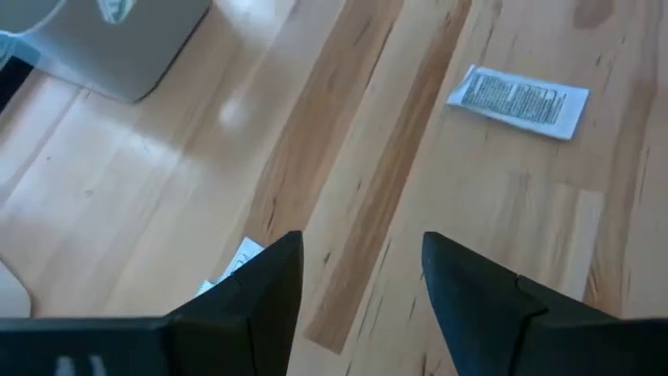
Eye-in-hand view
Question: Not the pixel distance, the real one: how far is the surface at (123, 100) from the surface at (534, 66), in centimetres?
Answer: 30.4

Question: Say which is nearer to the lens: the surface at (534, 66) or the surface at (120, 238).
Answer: surface at (534, 66)

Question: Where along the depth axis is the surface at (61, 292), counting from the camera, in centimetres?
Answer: 22.9

